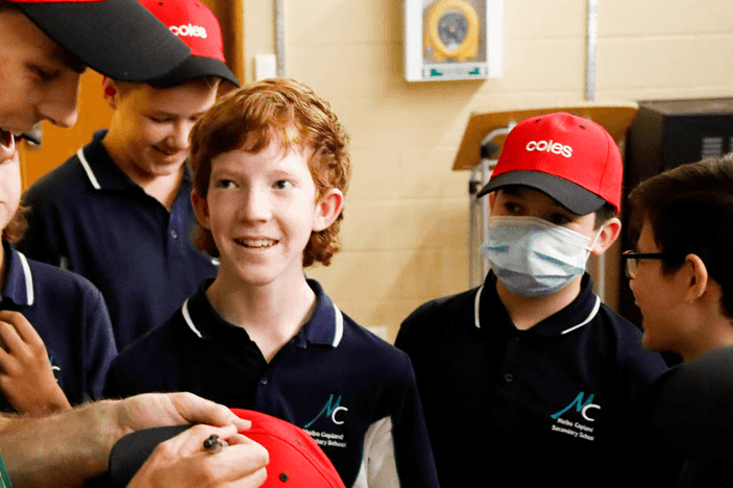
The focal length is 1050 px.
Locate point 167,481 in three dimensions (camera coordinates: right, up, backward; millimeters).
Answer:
(-207, -248, -1066)

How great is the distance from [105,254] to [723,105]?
362 centimetres

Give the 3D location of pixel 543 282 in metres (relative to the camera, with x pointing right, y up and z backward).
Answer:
(0.32, -0.07, -2.01)

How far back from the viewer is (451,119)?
5.29 metres

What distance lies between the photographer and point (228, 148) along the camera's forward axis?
1.77 meters

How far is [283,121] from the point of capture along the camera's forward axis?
1785 mm

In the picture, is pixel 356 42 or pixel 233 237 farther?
pixel 356 42

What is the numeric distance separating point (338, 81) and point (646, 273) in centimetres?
350

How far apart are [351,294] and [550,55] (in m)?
1.49

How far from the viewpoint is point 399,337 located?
2.13 m

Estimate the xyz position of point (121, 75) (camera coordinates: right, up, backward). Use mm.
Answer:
(-245, 168, -1043)

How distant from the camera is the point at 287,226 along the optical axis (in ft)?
5.74

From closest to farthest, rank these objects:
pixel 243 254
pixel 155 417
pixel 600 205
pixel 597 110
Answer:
1. pixel 155 417
2. pixel 243 254
3. pixel 600 205
4. pixel 597 110

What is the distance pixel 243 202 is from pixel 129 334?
705 mm

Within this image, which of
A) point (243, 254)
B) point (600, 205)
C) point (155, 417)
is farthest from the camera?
point (600, 205)

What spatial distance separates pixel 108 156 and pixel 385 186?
114 inches

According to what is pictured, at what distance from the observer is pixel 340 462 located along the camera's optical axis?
1.72 metres

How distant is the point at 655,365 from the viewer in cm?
197

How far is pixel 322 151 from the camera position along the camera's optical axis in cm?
185

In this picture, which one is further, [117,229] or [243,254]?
[117,229]

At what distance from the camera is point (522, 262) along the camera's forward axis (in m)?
2.02

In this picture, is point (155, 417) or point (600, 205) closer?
point (155, 417)

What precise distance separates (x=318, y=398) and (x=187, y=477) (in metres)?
0.66
